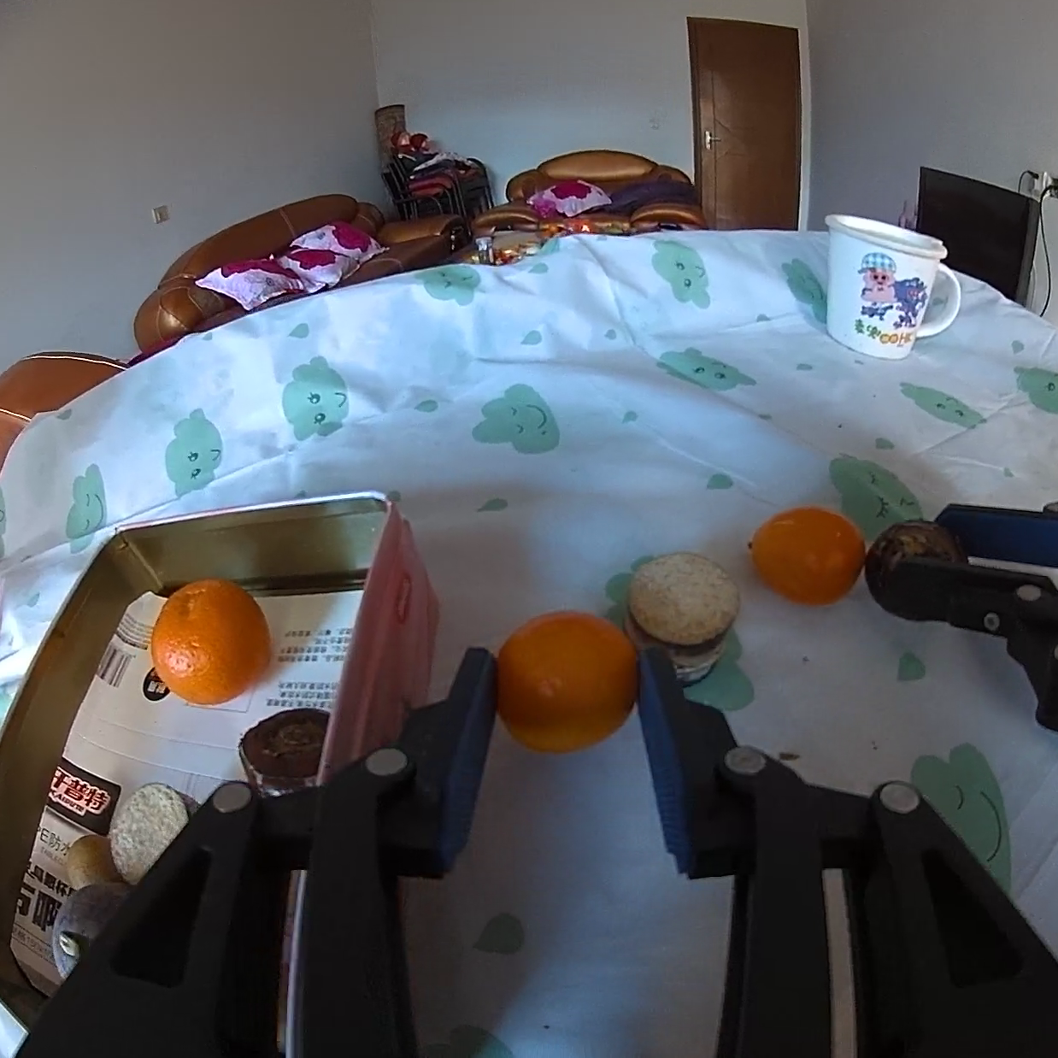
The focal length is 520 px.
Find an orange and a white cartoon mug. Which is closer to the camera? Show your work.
Orange: pixel (569, 666), depth ≈ 11.1 cm
White cartoon mug: pixel (882, 268), depth ≈ 28.1 cm
Compare the depths: 11.1 < 28.1
Closer: orange
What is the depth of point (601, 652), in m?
0.114
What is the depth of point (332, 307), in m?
0.306
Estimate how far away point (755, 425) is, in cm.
24.1
